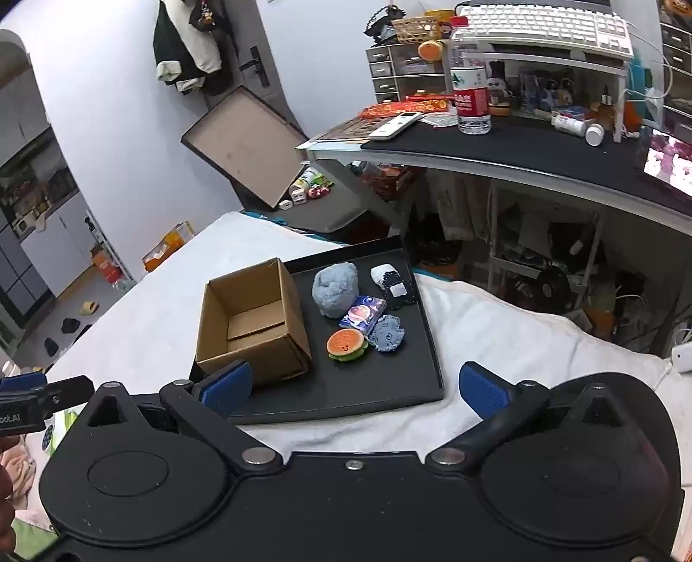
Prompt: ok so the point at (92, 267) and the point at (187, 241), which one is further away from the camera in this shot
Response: point at (92, 267)

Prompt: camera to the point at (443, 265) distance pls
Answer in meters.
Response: 0.98

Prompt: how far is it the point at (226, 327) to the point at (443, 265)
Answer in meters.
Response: 0.67

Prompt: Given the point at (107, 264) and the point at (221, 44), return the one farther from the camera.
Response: point at (107, 264)

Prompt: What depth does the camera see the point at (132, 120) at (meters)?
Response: 1.28

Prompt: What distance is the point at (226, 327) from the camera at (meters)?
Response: 0.59

